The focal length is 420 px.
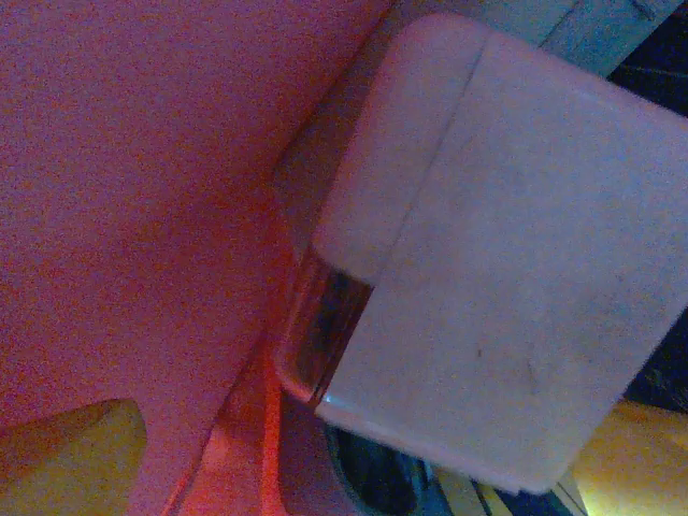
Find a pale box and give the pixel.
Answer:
[484,269]

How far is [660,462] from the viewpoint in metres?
0.066

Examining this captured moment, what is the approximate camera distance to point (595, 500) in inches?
3.25

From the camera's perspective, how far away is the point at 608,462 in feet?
0.257

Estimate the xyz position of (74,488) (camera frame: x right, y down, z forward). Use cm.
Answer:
(-4.7, 4.0, 7.2)

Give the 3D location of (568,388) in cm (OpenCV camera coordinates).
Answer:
(3.9, 2.3, 7.3)

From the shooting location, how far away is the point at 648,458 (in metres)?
0.068

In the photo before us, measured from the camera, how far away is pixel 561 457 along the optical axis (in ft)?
0.246

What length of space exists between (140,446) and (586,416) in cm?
9.2

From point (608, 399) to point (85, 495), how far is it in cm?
9.5

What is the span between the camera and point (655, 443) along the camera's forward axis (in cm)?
6.7

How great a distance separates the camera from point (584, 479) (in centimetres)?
8.6

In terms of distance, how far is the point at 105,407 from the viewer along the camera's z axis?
0.275 feet
